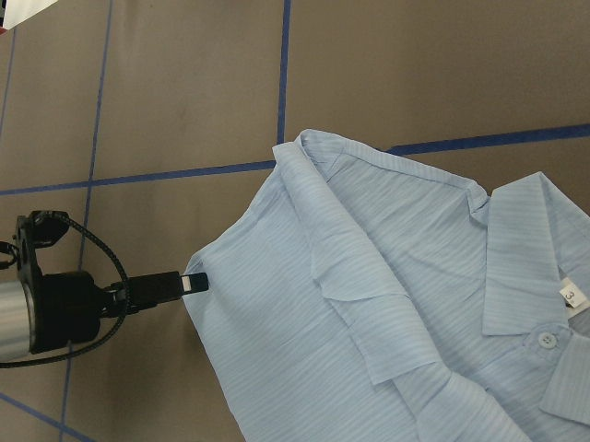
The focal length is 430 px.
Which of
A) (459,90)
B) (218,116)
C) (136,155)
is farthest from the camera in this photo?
(136,155)

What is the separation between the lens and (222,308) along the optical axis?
503 millimetres

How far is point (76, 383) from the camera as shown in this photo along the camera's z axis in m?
0.657

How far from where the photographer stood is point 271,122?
509 mm

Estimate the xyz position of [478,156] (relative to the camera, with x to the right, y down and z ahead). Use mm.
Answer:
(160, -56, 372)

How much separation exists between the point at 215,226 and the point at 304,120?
0.174 meters

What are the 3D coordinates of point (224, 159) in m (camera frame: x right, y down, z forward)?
(-0.091, -0.076, 0.543)

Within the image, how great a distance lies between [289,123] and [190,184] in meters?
0.168

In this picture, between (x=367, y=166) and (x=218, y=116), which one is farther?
(x=218, y=116)

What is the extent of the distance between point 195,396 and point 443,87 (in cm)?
44.2

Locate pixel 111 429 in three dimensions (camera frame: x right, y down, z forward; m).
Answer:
(-0.260, 0.296, 0.598)

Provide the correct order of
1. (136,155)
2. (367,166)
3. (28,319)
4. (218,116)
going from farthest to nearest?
(136,155)
(218,116)
(367,166)
(28,319)

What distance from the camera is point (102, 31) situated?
2.457ft

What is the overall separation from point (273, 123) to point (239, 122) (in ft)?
0.181

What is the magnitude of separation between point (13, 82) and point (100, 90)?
0.360 metres

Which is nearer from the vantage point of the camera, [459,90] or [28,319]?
[28,319]

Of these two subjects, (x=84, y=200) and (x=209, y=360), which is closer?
(x=209, y=360)

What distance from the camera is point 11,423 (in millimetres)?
752

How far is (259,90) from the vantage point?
525 mm

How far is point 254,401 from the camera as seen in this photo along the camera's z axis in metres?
0.459

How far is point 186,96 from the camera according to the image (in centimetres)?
60.1

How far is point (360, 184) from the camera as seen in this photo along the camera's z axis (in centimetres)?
42.9

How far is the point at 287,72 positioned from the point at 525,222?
309 mm
